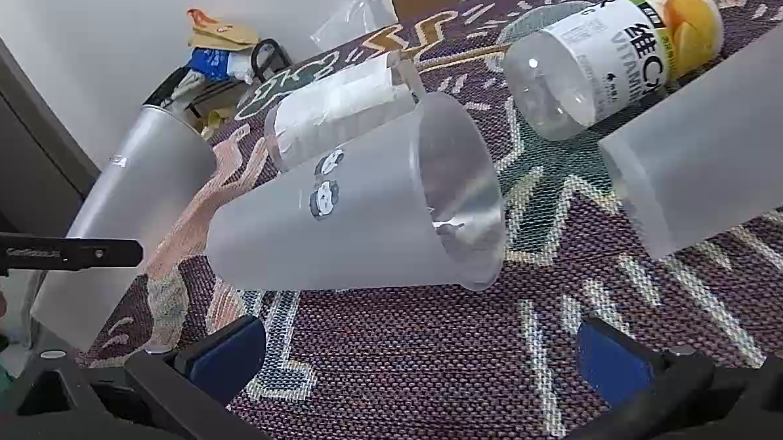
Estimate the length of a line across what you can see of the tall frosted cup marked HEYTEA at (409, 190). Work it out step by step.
Physical span ≈ 12.9 cm
Edges: (252, 190), (500, 191)
Span in pixels = √((500 - 252)² + (191 - 190)²) = 248 px
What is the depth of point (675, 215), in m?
0.17
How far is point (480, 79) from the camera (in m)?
0.36
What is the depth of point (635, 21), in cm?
23.1
